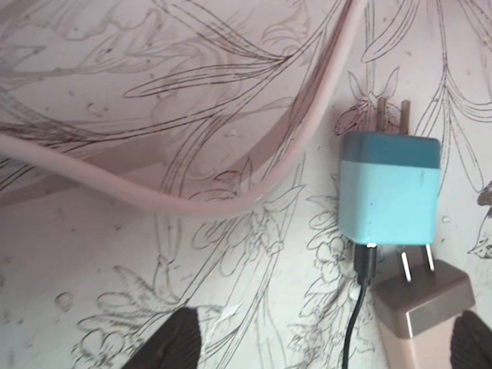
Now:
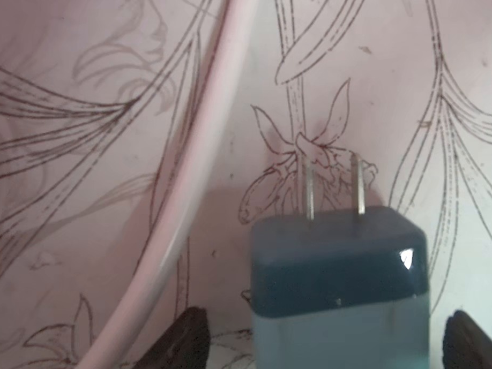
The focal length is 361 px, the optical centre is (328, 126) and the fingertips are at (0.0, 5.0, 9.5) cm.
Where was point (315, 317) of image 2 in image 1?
[387, 169]
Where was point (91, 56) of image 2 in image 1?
[272, 29]
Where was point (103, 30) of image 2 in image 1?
[280, 17]
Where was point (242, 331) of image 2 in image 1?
[328, 197]
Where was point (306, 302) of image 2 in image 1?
[383, 160]
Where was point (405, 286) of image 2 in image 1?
[431, 162]
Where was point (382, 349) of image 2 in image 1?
[416, 193]
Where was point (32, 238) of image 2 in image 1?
[228, 119]
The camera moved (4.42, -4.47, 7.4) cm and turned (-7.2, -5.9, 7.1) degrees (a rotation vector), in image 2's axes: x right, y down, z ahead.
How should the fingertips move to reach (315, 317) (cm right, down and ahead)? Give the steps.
Match in image 1: (387, 169)
Lens distortion: small
With the camera's turn undone = (387, 169) rotated by (7.2, 5.9, -7.1) degrees = (428, 114)
Shift in y = 114 - 317 = -203 px
Pixels from centre = 114 - 126 = -12 px
Depth = (focal length * move down - pixels from centre * move ahead) / shift = (361 * (-4.47) - (-12) * 7.4) / (-203) = (-1613.67 - (-88.8)) / (-203) = -1524.87 / (-203) = 7.5 cm
Right of the camera ≈ -0.3 cm
Down from the camera ≈ 3.7 cm
Offset = (right, down, depth) - fingertips = (-0.3, 3.7, 7.5) - (0.0, 5.0, 9.5) = (-0.3, -1.3, -2.0) cm
Between the fingers? no
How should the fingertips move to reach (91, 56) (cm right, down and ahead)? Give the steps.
Match in image 1: (272, 29)
Lens distortion: small
With the camera's turn undone = (272, 29) rotated by (7.2, 5.9, -7.1) degrees = (293, -14)
Shift in x = 293 - 91 = 202 px
Pixels from centre = 293 - 328 = -35 px
Depth = (focal length * move right - pixels from centre * move ahead) / shift = (361 * 4.42 - (-35) * 7.4) / 202 = (1595.62 - (-259)) / 202 = 1854.62 / 202 = 9.2 cm
Right of the camera = (x - centre x) * depth / focal length = (91 - 328) * 9.2 / 361 = -6.0 cm
Down from the camera = (y - centre y) * depth / focal length = (56 - 126) * 9.2 / 361 = -1.8 cm
Offset = (right, down, depth) - fingertips = (-6.0, -1.8, 9.2) - (0.0, 5.0, 9.5) = (-6.0, -6.8, -0.3) cm
Between the fingers? no
